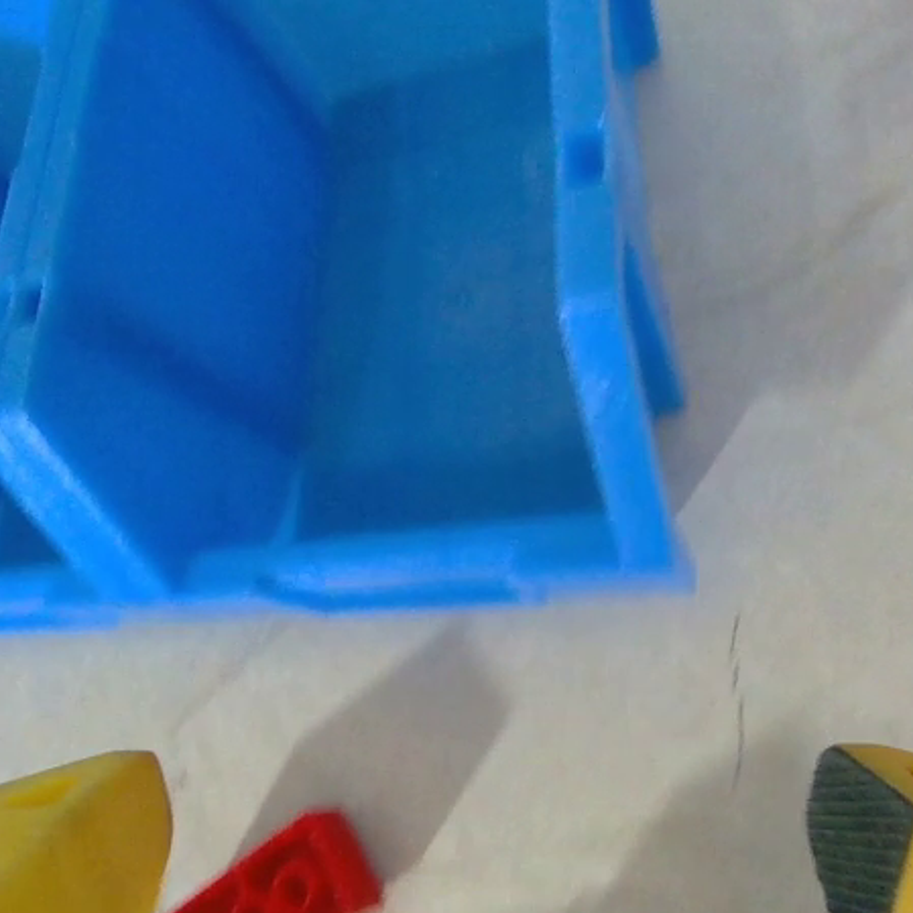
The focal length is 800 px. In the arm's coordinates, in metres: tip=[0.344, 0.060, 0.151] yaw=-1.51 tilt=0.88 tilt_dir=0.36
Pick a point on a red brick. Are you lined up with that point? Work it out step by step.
Red brick: pixel (269, 893)
Going straight down, the gripper lands at: (668, 794)
Offset right in the picture ≈ -0.115 m
Offset up in the picture ≈ -0.026 m
Picture right, in the arm's axes = (cos(yaw), sin(yaw)) = (cos(-1.51), sin(-1.51)) = (0.061, -0.998)
Picture up, in the arm's axes = (-sin(yaw), cos(yaw)) = (0.998, 0.061)
Move = offset right × picture right + offset up × picture up = -0.115 × (0.061, -0.998) + (-0.026) × (0.998, 0.061) = (-0.033, 0.113) m
Goal = tip + move = (0.344, 0.060) + (-0.033, 0.113) = (0.311, 0.173) m
Distance to move = √((-0.033)² + 0.113²) = 0.118 m
Lined up (within 0.02 m)? 0.118 ≥ 0.02, so no
